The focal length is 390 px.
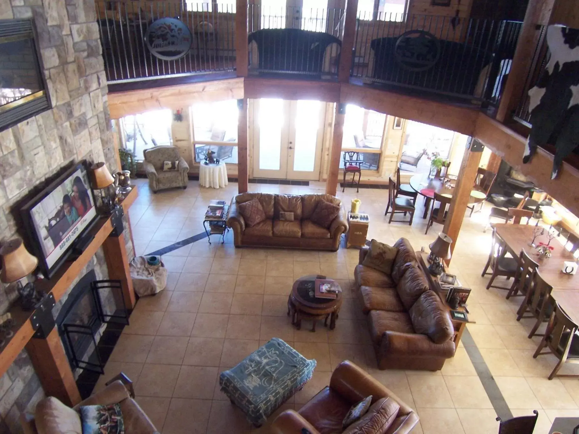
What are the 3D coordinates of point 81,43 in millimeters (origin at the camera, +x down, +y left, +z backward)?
(-1833, 2190, -4086)

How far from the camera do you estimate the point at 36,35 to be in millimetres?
3355

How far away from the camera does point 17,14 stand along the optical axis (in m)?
3.12

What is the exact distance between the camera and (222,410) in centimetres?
449

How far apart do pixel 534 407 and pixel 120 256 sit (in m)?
5.67

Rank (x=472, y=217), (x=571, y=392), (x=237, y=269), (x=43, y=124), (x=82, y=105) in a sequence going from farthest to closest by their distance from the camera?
(x=472, y=217)
(x=237, y=269)
(x=571, y=392)
(x=82, y=105)
(x=43, y=124)

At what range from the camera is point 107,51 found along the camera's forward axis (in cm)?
712

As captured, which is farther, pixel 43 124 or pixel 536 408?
pixel 536 408

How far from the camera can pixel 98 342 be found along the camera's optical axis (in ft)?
17.3

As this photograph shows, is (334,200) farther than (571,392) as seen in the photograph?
Yes

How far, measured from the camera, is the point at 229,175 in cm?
1031

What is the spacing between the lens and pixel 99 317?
17.0 ft

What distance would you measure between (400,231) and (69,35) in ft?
22.2

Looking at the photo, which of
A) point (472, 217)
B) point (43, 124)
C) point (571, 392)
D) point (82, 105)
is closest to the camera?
point (43, 124)

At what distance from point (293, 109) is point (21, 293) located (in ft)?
24.4

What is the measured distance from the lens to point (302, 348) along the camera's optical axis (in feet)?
17.6

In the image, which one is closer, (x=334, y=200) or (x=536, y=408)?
(x=536, y=408)

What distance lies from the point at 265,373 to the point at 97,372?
79.7 inches

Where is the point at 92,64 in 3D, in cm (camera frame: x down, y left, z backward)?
(-169, 220, -431)

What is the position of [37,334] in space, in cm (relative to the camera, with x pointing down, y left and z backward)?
(104, 224, -344)

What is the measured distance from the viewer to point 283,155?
33.1 ft

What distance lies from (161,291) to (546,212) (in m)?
7.96

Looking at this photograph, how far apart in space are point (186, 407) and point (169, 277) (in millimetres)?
2531
